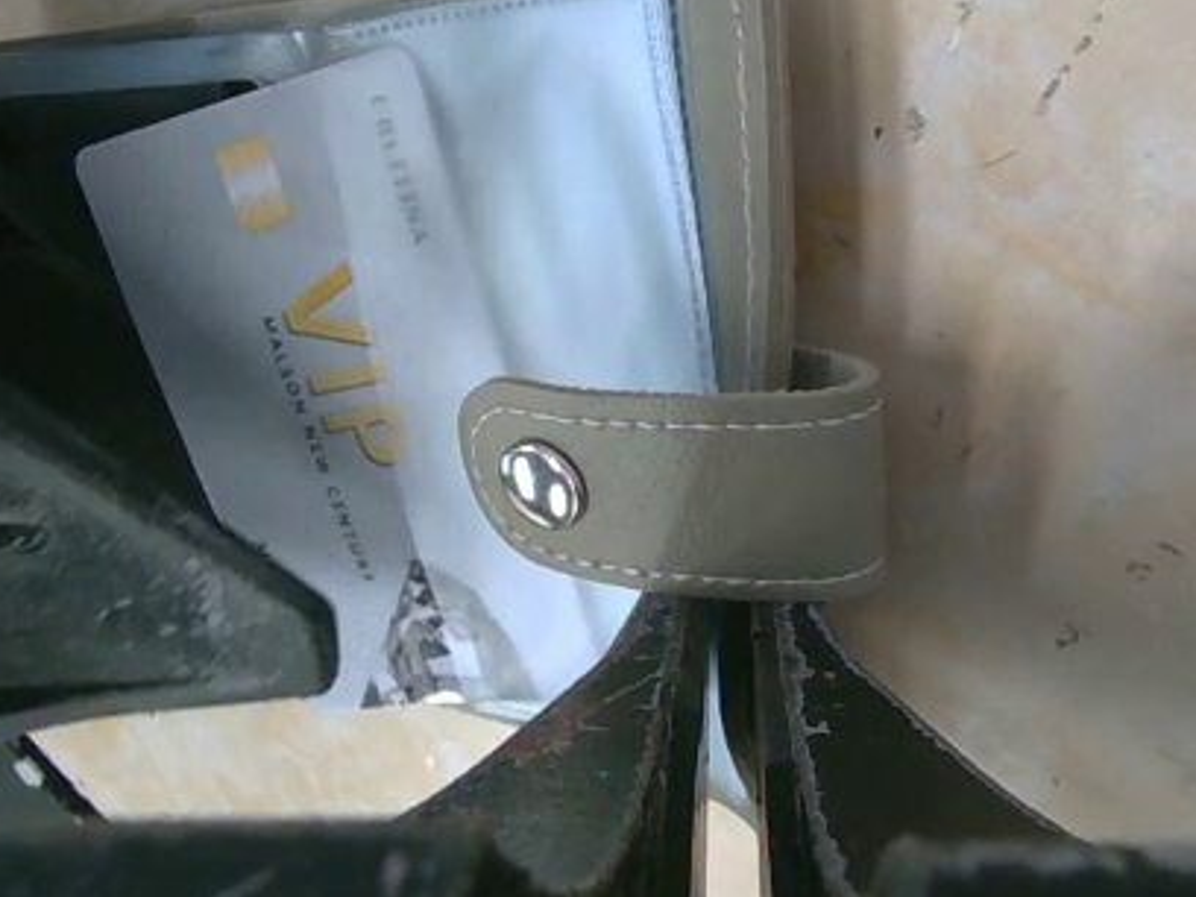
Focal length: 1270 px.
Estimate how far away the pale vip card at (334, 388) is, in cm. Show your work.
Actual span ≈ 6.8 cm
Edge pixels: (238, 100), (404, 598)
Apparent span = √((404 - 238)² + (598 - 100)²) = 525 px
Distance = focal length × actual span / apparent span = 1270 × 6.8 / 525 = 16.4 cm
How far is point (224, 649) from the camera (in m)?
0.143
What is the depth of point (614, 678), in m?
0.101
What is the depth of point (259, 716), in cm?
23.0
